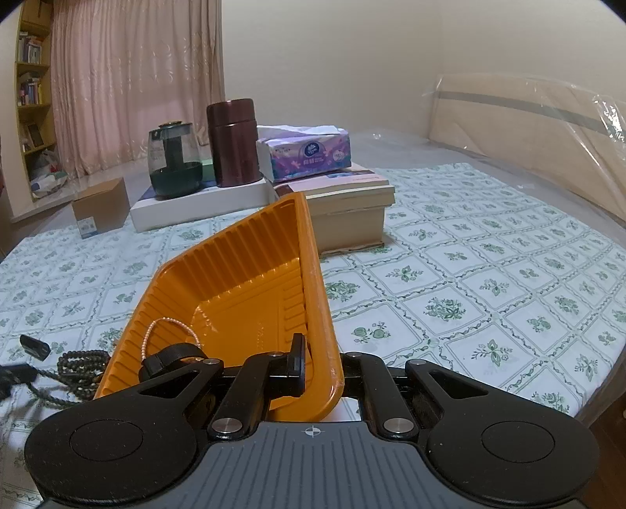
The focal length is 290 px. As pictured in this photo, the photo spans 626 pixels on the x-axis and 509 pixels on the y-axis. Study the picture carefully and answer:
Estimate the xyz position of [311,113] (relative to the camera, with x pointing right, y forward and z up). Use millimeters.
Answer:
(-7, 1385, 829)

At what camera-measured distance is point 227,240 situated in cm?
33.4

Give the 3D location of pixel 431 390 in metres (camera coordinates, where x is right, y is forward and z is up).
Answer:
(0.031, 0.067, -0.031)

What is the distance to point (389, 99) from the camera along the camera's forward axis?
145.9 cm

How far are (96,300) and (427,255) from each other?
0.521 m

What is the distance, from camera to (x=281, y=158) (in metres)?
0.414

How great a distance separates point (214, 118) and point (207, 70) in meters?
1.600

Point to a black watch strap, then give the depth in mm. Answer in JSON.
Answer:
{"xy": [172, 354], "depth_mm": 172}

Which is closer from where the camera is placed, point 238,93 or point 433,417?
point 433,417

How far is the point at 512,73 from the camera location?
3.108 feet

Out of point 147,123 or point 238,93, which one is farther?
point 147,123

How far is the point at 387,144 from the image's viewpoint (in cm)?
136.5

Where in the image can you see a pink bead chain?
[170, 327]

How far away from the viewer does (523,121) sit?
3.203ft

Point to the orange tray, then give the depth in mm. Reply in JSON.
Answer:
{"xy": [250, 266], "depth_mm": 345}

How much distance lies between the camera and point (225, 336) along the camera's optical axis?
0.869 feet

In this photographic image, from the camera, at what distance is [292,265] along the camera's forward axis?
336 millimetres

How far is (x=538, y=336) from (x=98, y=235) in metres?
0.876

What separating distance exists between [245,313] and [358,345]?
0.119 meters

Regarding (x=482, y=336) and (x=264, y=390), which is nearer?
(x=264, y=390)
